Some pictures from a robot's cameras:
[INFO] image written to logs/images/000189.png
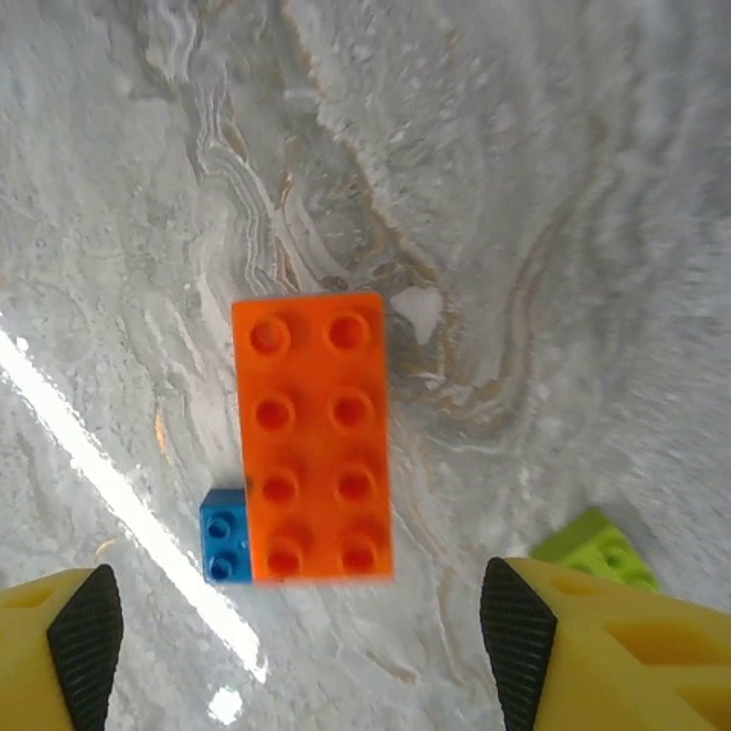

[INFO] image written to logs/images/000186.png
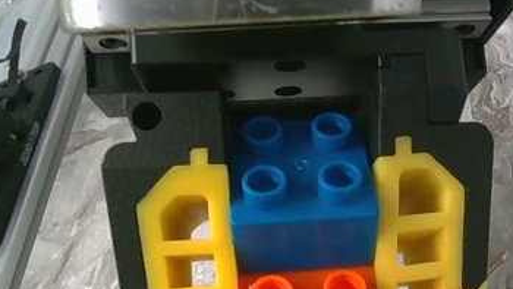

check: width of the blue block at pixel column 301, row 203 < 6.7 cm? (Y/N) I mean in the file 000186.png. Y
